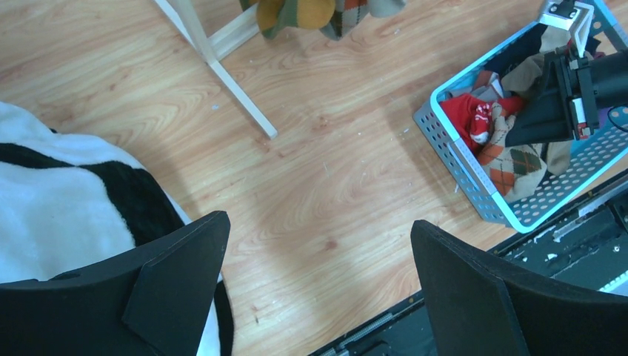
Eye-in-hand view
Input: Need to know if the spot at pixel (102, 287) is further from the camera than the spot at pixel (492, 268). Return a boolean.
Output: false
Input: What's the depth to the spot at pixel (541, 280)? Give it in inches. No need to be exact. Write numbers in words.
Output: three inches
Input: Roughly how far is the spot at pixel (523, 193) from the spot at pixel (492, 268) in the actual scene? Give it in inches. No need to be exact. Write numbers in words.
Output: seventeen inches
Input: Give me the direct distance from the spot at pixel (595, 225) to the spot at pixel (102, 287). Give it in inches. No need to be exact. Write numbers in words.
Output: twenty-five inches
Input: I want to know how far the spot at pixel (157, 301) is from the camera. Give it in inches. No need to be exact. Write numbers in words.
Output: three inches
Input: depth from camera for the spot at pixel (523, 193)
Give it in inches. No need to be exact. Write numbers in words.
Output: seventeen inches
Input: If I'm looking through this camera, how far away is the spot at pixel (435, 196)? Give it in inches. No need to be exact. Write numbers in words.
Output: eighteen inches
